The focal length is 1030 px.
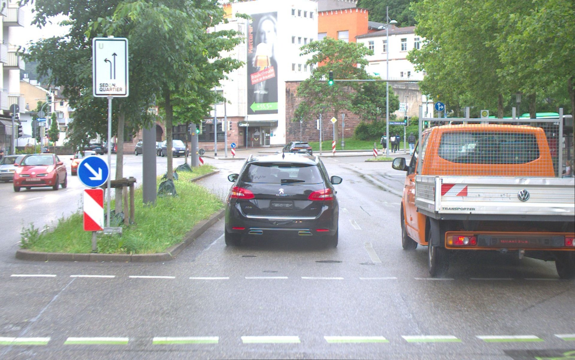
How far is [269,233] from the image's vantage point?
14721 mm

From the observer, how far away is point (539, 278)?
11.7m

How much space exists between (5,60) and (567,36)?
42.0 meters

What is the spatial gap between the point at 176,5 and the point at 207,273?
4837 millimetres

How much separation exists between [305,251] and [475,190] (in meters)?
4.89

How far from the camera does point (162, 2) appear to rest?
52.8 ft

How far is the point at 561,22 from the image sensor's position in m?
25.3

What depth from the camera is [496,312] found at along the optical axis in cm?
1054

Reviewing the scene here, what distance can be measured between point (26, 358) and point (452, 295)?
5.20 metres

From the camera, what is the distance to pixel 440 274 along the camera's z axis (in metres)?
12.6

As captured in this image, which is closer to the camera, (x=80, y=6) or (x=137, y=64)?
(x=137, y=64)

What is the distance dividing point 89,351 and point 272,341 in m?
1.50

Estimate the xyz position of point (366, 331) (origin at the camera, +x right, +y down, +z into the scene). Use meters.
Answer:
(0.71, 1.35, 8.97)

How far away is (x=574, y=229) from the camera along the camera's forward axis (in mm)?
11273

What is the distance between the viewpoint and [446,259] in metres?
12.1

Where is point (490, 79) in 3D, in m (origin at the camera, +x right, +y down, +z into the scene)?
(8.73, -4.06, 43.68)

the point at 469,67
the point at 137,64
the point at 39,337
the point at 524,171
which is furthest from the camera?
the point at 469,67

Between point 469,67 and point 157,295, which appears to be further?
point 469,67

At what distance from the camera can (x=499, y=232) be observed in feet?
42.8

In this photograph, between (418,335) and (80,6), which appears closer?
(418,335)

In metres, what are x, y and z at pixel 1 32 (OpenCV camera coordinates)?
(-17.62, -8.83, 63.60)

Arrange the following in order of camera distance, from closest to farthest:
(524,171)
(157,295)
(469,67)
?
(157,295) → (524,171) → (469,67)

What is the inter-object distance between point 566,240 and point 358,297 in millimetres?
2433
